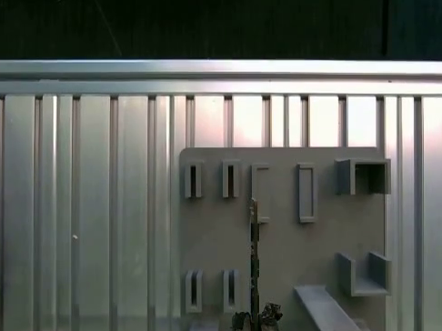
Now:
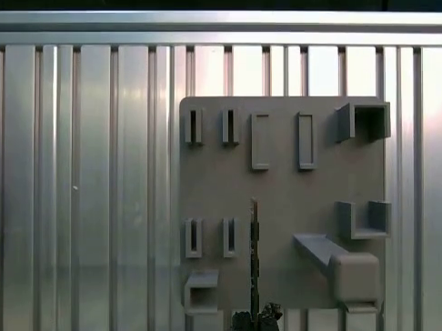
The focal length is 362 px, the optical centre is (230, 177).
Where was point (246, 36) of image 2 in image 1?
[247, 86]
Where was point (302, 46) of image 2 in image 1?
[302, 96]
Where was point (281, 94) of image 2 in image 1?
[281, 144]
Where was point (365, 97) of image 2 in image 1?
[365, 148]
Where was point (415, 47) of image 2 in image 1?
[415, 96]
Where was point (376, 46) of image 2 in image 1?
[377, 96]
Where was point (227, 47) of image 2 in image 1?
[227, 96]
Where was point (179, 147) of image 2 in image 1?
[179, 198]
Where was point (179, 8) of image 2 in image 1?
[179, 23]
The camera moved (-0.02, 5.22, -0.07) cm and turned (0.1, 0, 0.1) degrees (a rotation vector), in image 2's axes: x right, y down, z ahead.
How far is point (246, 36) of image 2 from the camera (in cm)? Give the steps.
In image 1: (247, 86)
Lens distortion: small
With the camera's turn undone = (247, 86) rotated by (-0.1, 0, -0.1) degrees = (247, 87)
Parallax in y = 87 - 36 = 51 px
Pixels from centre = 87 - 177 = -90 px
Depth = (focal length * move down - pixels from centre * move ahead) / parallax = (362 * 5.22 - (-90) * (-0.07)) / 51 = (1889.64 - 6.3) / 51 = 1883.34 / 51 = 36.9 cm
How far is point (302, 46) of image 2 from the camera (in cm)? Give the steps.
In image 1: (302, 96)
Lens distortion: small
With the camera's turn undone = (302, 96) rotated by (-0.1, 0, -0.1) degrees = (302, 97)
Parallax in y = 97 - 46 = 51 px
Pixels from centre = 97 - 177 = -80 px
Depth = (focal length * move down - pixels from centre * move ahead) / parallax = (362 * 5.22 - (-80) * (-0.07)) / 51 = (1889.64 - 5.6) / 51 = 1884.04 / 51 = 36.9 cm
